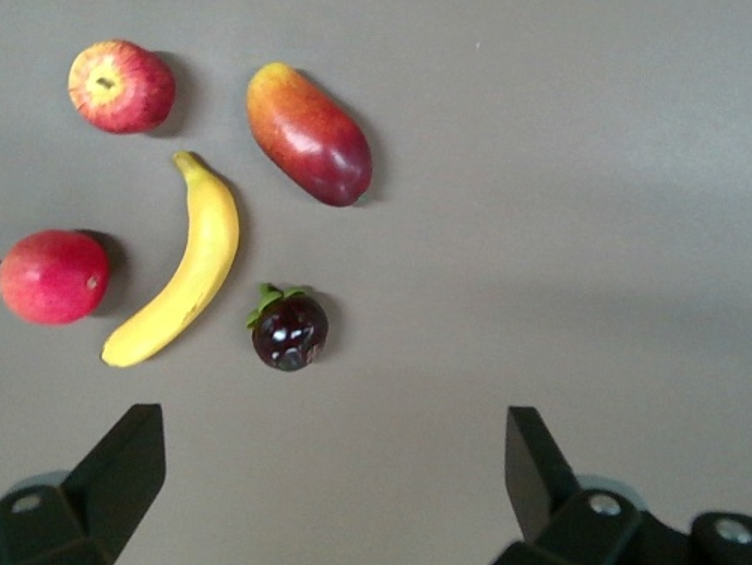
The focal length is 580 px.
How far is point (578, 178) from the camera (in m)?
0.455
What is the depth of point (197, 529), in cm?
52.6
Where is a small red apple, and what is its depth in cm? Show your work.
Pixel: (120, 86)
Edge pixels: (69, 86), (174, 86)
Apparent size = 174 − 69 = 105 px
Actual size ≈ 7.4 cm
Distance from the camera = focal length × actual size ÷ apparent size = 580 × 7.4 ÷ 105 = 40.9 cm
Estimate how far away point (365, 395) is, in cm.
49.4
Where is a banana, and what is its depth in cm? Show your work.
Pixel: (204, 266)
Edge pixels: (148, 358), (215, 176)
Apparent size = √((215 − 148)² + (358 − 176)²) = 194 px
Actual size ≈ 16.2 cm
Distance from the camera = focal length × actual size ÷ apparent size = 580 × 16.2 ÷ 194 = 48.4 cm
